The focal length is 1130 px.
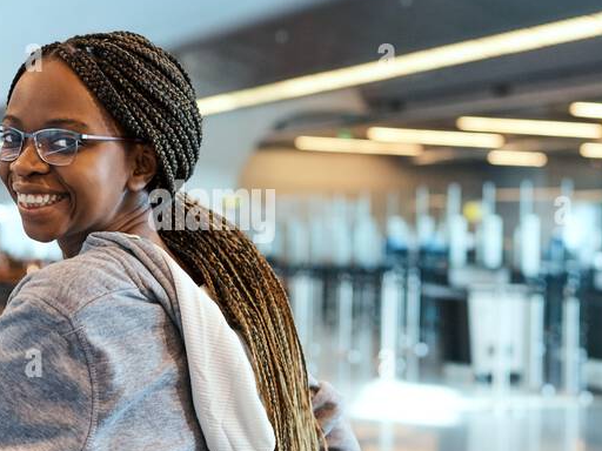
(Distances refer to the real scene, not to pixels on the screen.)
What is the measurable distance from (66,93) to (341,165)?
22739mm

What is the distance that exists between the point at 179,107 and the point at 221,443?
368mm

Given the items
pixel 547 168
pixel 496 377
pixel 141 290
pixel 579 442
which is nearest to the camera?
pixel 141 290

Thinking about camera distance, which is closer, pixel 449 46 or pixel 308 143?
pixel 449 46

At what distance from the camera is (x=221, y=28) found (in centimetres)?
1018

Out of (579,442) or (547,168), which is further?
(547,168)

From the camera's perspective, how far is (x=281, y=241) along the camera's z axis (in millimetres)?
22761

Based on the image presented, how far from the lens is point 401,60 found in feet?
32.7

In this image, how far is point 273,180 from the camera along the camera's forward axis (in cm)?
2372

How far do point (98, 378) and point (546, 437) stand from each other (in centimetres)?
806

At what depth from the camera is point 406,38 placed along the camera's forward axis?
29.7 ft

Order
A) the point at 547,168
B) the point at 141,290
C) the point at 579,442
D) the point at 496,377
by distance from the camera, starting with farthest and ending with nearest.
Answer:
the point at 547,168, the point at 496,377, the point at 579,442, the point at 141,290

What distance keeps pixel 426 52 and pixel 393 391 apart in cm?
331

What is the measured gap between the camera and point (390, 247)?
2184 centimetres

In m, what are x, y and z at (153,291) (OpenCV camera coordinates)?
(-0.15, 0.07, 1.13)

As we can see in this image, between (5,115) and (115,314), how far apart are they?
0.32 metres

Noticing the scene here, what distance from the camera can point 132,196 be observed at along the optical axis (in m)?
1.26

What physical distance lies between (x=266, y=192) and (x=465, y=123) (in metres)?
5.11

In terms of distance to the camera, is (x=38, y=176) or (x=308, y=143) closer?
(x=38, y=176)

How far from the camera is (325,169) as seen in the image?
2395 centimetres

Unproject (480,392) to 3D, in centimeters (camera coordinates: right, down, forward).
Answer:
(178, 168, 1144)

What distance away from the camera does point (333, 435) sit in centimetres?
141

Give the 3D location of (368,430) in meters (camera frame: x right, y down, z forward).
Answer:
(0.50, 1.52, 8.41)
